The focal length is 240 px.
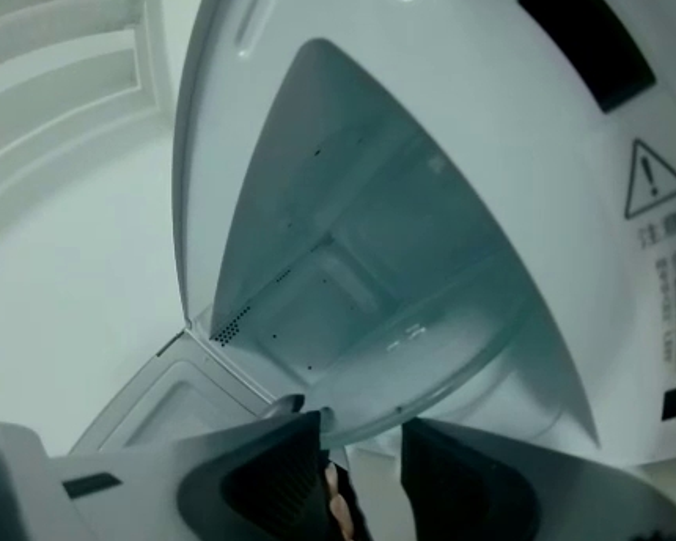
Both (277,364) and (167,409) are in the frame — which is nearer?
(167,409)

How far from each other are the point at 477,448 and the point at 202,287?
165 millimetres

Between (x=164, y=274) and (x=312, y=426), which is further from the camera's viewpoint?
(x=164, y=274)

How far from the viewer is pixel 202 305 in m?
0.17

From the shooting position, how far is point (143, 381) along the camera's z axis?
192 mm

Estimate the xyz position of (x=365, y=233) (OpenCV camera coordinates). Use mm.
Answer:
(42, -57, 366)

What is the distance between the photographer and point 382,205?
32.3 cm

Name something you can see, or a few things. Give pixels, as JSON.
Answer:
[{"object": "warning triangle", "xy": [653, 181]}, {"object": "plate", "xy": [444, 365]}]

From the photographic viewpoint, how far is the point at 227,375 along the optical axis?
23.9 centimetres

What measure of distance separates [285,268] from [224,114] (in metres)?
0.28

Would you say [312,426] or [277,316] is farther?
[277,316]

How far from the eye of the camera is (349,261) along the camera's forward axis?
39.9 centimetres

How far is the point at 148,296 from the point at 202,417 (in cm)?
34.7

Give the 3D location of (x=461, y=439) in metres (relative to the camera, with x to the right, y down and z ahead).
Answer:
(0.038, 0.053, 0.058)

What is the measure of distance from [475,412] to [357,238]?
0.969 ft

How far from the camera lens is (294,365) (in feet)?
0.96

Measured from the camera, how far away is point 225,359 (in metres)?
0.24

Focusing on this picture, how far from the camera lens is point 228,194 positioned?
0.250 feet
